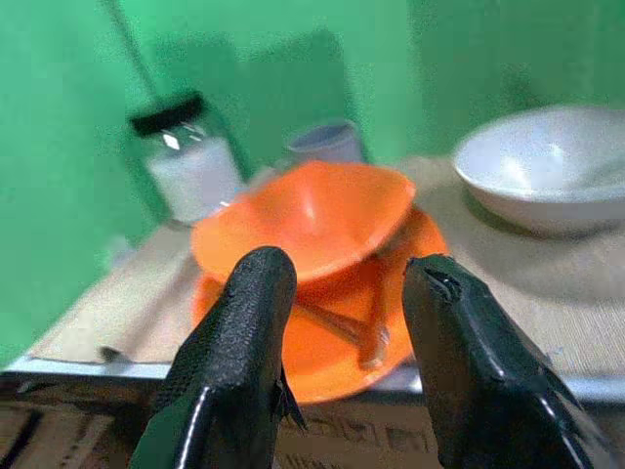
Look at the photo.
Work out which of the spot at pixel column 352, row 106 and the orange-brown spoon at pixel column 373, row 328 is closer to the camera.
Going with the orange-brown spoon at pixel column 373, row 328.
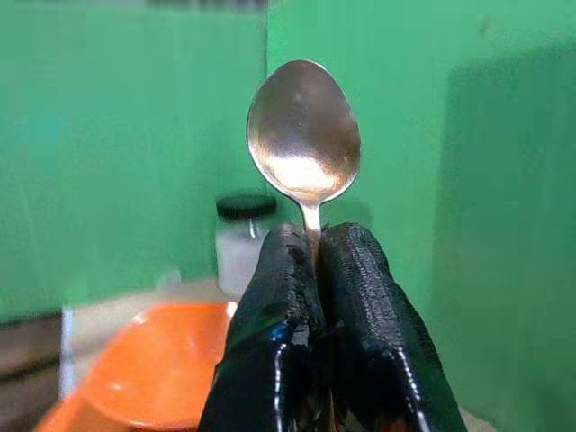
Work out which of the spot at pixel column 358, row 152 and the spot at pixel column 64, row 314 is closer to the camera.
Going with the spot at pixel column 358, row 152.
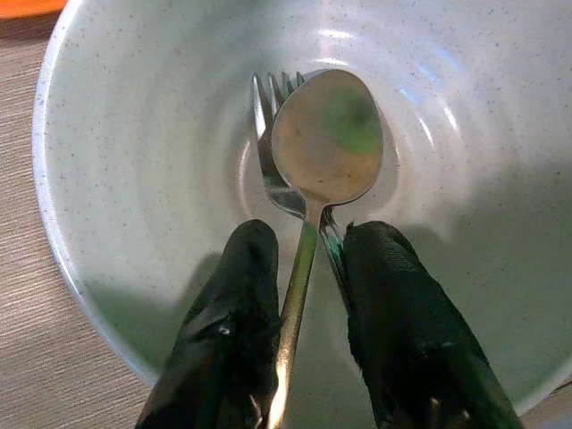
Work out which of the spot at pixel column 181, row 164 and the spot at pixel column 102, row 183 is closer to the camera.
Going with the spot at pixel column 102, row 183.
